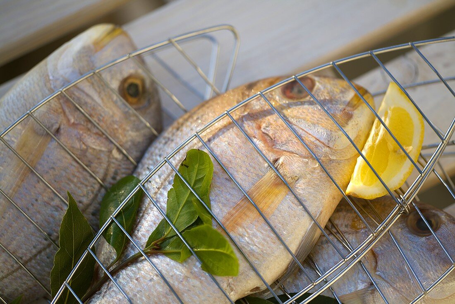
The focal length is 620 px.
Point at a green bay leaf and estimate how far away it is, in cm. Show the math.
Location: (185, 197)
Edge pixels: (148, 245), (206, 153)
Span in the image = √((206 − 148)² + (245 − 153)²) = 109 px
Real span ≈ 5.8 cm
Distance = focal length × real span / span in the image = 620 × 5.8 / 109 = 33.0 cm
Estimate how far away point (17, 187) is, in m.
0.372
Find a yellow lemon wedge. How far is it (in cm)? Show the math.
Location: (388, 146)
Edge pixels: (367, 199), (408, 98)
Span in the image = √((408 − 367)² + (199 − 98)²) = 109 px
Real span ≈ 6.1 cm
Distance = focal length × real span / span in the image = 620 × 6.1 / 109 = 34.7 cm
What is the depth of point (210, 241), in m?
0.310
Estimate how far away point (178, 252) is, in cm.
32.1
